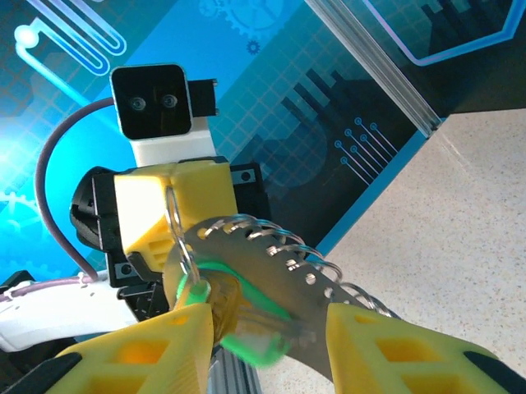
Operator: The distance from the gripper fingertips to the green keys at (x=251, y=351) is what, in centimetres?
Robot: 2.7 cm.
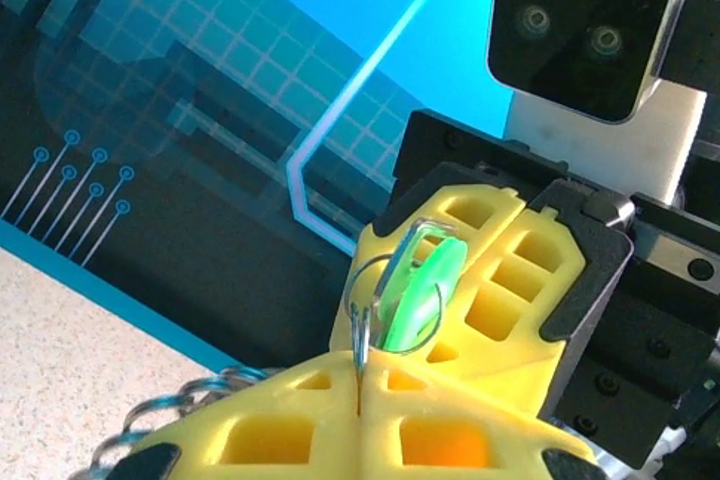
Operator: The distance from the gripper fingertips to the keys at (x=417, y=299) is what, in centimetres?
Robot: 1.9 cm.
